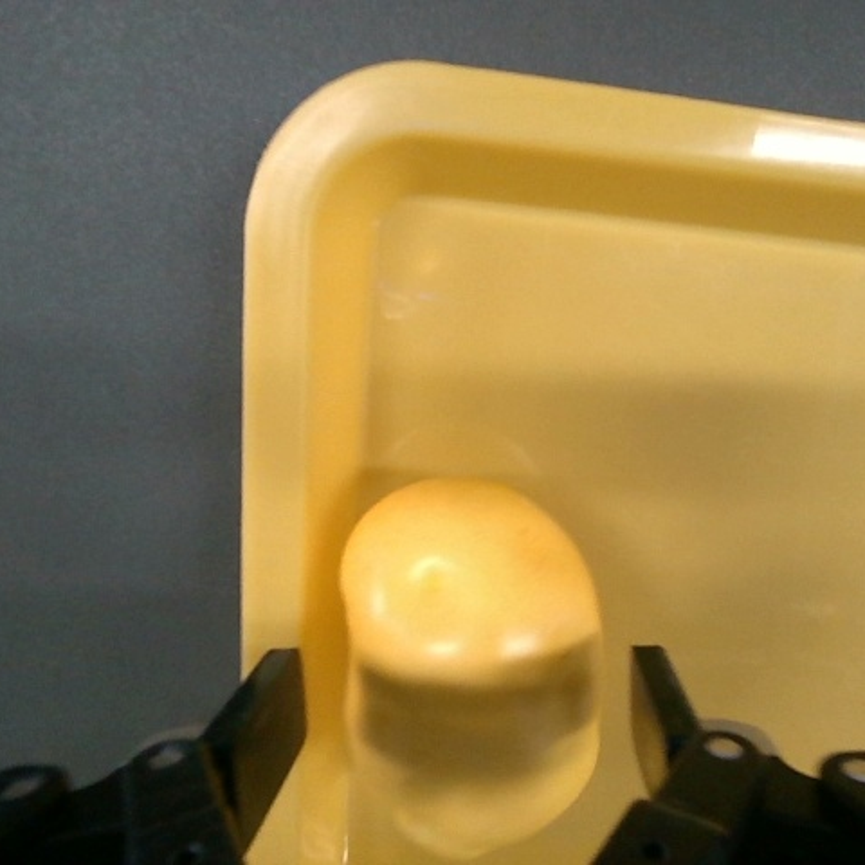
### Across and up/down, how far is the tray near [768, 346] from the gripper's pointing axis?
right: 8.1 cm; up: 8.5 cm

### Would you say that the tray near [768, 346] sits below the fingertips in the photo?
no

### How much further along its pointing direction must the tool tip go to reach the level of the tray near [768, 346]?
3.5 cm

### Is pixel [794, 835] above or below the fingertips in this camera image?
below

